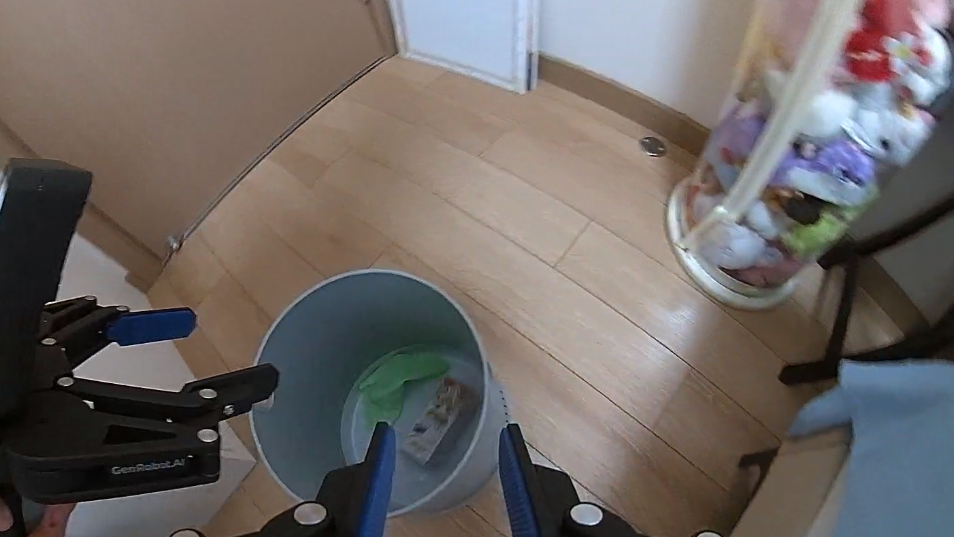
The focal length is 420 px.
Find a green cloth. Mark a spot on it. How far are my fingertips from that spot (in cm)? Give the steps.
Where the fingertips would meet: at (449, 446), depth ≈ 12.9 cm
Green cloth: at (384, 386), depth ≈ 59.1 cm
Ahead = object depth − fingertip depth = 59.1 − 12.9 = 46.2 cm
Right of the fingertips ≈ -9.0 cm
Down from the fingertips ≈ 4.3 cm
Total distance = √(ahead² + right² + down²) = √(46.2² + (-9.0)² + 4.3²) = 47.3 cm
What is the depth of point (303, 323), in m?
0.40
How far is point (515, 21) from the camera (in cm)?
66.4
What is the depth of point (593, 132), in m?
0.74
